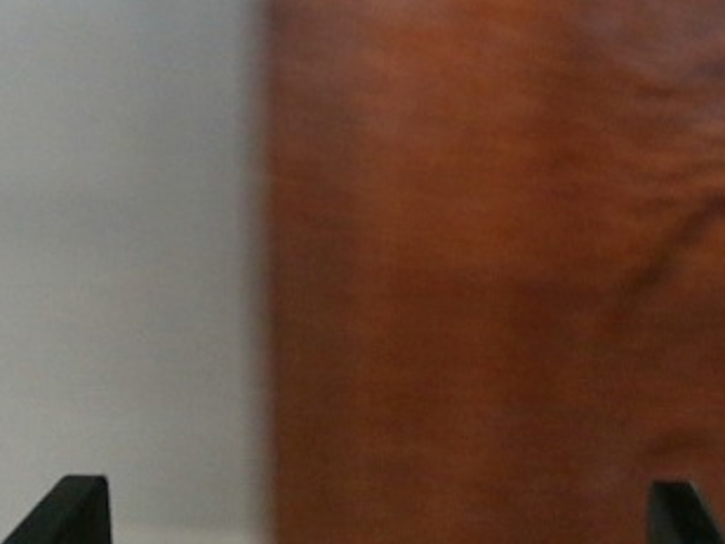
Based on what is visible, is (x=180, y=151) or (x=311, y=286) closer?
(x=311, y=286)

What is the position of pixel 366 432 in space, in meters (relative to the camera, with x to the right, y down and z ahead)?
(0.002, 0.057, 0.339)

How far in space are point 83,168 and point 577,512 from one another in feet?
1.14

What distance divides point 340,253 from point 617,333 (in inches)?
3.96

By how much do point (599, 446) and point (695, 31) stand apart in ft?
0.49

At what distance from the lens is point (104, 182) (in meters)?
0.54

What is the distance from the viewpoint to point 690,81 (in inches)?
11.18

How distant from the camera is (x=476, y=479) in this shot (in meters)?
0.34

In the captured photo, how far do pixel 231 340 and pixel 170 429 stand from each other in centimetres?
7.5

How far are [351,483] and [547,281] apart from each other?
10.6 centimetres

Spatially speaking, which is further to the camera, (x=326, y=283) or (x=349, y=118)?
(x=326, y=283)

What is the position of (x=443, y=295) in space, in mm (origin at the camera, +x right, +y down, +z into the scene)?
(29, 8, 318)

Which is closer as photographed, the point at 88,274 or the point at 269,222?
the point at 269,222

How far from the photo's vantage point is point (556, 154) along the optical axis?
29.7cm

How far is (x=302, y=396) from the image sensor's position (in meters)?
0.34

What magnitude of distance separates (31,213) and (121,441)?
156 mm

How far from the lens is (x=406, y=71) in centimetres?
29.2

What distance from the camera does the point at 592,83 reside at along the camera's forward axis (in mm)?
288

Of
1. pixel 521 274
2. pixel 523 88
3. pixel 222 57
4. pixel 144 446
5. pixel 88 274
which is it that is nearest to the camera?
pixel 523 88

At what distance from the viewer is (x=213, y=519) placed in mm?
616

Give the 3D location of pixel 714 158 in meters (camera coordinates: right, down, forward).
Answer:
(0.117, -0.037, 0.292)

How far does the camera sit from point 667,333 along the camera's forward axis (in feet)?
1.03

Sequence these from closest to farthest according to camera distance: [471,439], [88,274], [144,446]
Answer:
[471,439] → [88,274] → [144,446]
